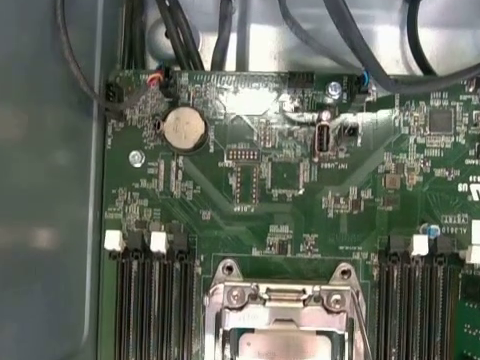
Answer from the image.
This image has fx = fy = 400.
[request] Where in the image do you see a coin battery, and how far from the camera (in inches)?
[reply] (185, 130), 7.3 inches
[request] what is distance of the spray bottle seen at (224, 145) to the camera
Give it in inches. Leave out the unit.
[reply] not in the image
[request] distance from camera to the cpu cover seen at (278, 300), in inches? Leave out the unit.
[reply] 7.2
